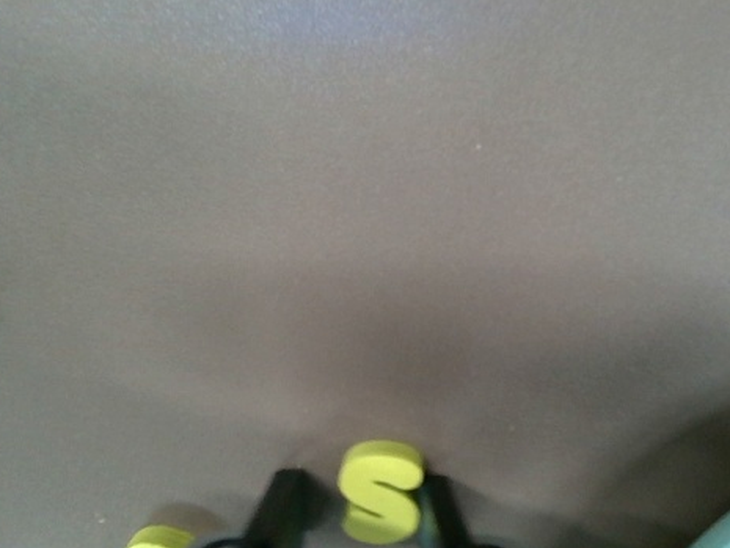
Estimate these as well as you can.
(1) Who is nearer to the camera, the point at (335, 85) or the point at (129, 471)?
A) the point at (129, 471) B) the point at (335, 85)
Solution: B)
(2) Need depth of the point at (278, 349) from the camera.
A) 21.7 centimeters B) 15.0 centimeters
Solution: B)
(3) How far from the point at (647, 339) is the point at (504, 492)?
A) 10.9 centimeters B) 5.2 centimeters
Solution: B)
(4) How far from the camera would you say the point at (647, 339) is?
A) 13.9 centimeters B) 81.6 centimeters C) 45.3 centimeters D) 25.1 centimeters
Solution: A)
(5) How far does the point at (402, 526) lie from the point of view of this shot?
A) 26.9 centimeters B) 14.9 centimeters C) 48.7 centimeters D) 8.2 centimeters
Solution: B)
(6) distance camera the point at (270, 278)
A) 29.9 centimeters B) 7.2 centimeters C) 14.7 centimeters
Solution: C)
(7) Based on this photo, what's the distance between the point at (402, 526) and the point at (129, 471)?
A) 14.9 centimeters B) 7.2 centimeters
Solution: B)
